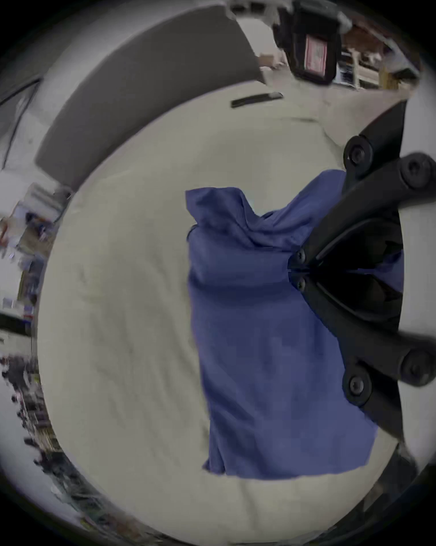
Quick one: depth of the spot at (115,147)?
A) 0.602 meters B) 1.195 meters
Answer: A) 0.602 meters
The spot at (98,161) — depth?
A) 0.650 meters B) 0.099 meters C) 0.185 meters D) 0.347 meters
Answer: A) 0.650 meters
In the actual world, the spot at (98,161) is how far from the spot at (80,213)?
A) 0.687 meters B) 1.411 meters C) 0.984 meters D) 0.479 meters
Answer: D) 0.479 meters
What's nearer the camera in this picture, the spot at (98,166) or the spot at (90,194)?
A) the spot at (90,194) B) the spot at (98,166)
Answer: A) the spot at (90,194)
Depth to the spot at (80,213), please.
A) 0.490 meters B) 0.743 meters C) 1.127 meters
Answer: A) 0.490 meters
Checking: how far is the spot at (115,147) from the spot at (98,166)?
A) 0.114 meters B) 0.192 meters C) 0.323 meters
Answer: B) 0.192 meters
